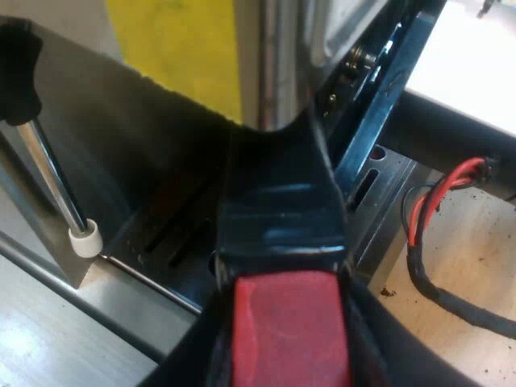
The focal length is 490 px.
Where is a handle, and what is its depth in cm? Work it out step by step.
Pixel: (282, 322)
Edge pixels: (232, 328), (345, 328)
Size in pixels = 345 - 232 = 113 px
Actual size ~ 2.1 cm
Depth = focal length * actual size / size in pixels = 490 * 2.1 / 113 = 9.1 cm
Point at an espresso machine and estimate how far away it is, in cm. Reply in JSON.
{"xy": [121, 153], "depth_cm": 22.9}
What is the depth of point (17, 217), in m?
0.25
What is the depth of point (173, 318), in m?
0.24
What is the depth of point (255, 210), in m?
0.10
